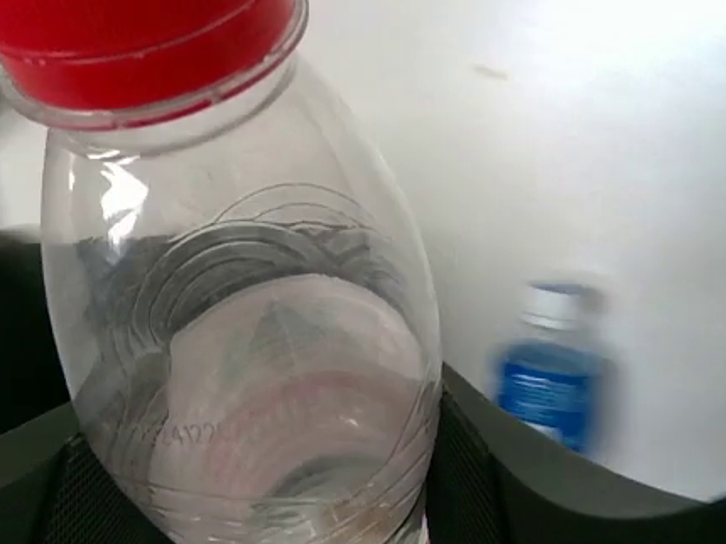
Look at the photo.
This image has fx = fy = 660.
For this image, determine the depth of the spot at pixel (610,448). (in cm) 43.5
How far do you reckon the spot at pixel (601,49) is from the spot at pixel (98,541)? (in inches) 15.0
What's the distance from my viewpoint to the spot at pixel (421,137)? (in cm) 46.6
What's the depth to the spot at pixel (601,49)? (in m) 0.389
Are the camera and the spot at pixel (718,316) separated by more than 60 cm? No.
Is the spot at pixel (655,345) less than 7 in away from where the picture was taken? No.
